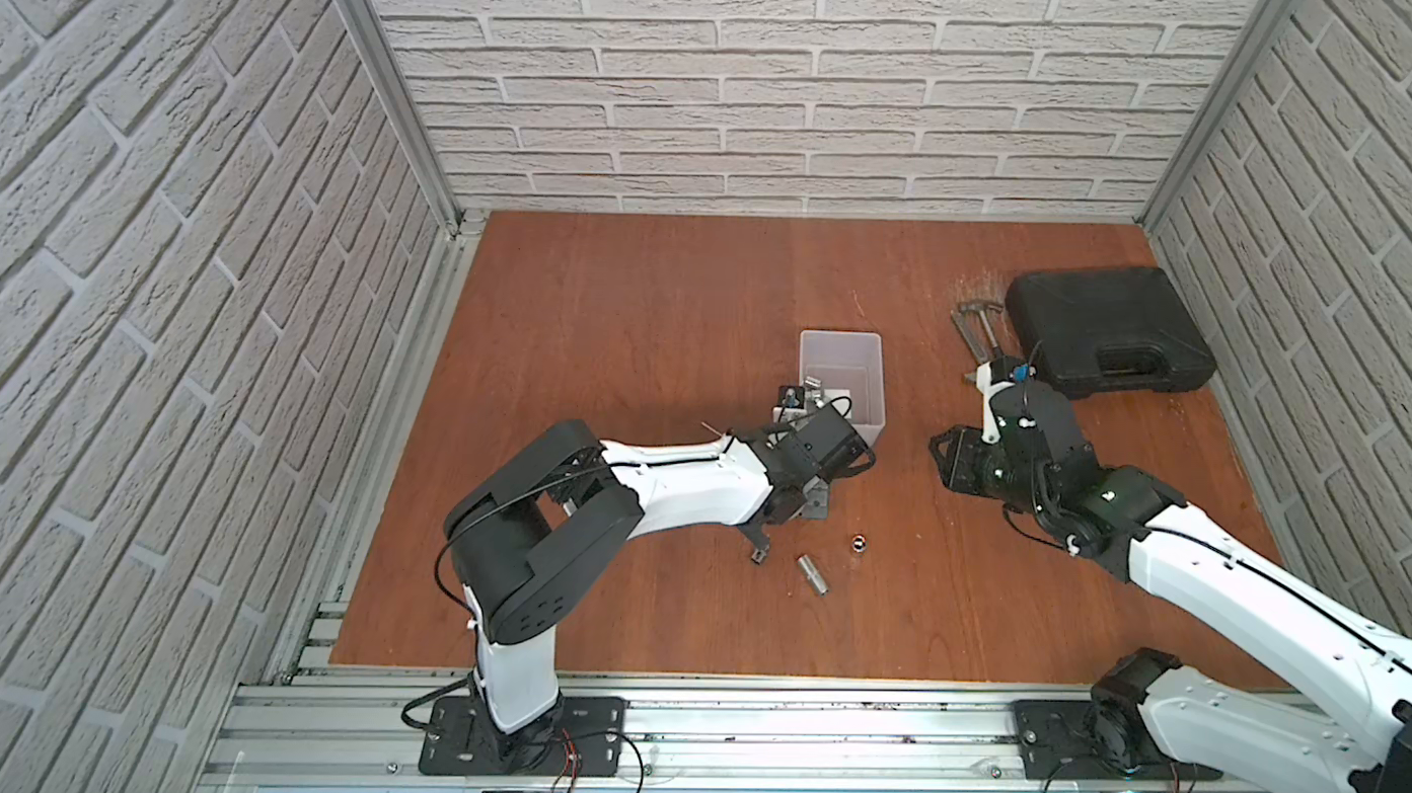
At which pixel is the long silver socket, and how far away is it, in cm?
(808, 568), 86.0 cm
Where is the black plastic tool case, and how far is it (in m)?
(1076, 331), 1.014 m
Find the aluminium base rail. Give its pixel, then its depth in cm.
(855, 765), 74.8 cm
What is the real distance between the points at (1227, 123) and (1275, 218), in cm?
18.0
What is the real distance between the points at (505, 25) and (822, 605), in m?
0.848
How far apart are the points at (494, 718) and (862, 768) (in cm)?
37.6
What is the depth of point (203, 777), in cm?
73.4
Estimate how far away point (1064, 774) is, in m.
0.732
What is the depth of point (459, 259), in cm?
119.8
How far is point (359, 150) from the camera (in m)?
1.001
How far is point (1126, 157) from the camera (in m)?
1.171
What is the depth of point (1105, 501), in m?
0.592
